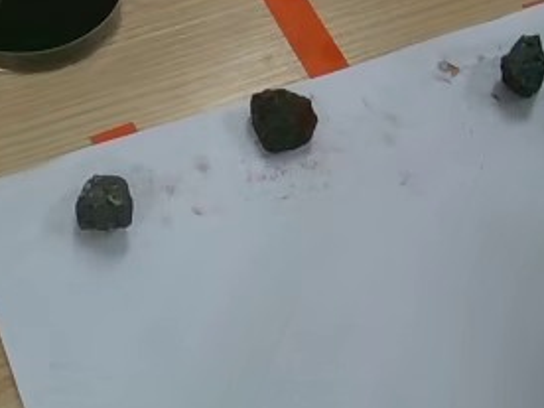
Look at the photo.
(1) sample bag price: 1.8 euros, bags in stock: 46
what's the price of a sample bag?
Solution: 1.8 euros
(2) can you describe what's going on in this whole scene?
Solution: three dark, rough lumps that look like rocks are spread out on a big white sheet, with some faint reddish smudges and crumbs around them. the sheet lies on a light wood-look surface with strips of orange tape, and part of a round dark container with a metallic rim shows in the top left corner.
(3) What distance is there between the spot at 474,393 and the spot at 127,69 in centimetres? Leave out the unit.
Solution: 19.8
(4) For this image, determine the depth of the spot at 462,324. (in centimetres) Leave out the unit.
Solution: 30.5
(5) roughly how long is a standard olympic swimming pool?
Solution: an olympic pool is 50 metres long.
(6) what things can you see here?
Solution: three dark rock-like lumps, a white sheet, orange tape, a wood-look surface and part of a round dark container.
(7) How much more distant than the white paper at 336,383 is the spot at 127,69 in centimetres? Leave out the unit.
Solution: 6.2
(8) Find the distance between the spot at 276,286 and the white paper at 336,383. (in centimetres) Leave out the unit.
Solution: 4.4
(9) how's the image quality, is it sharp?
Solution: a bit soft and low-res
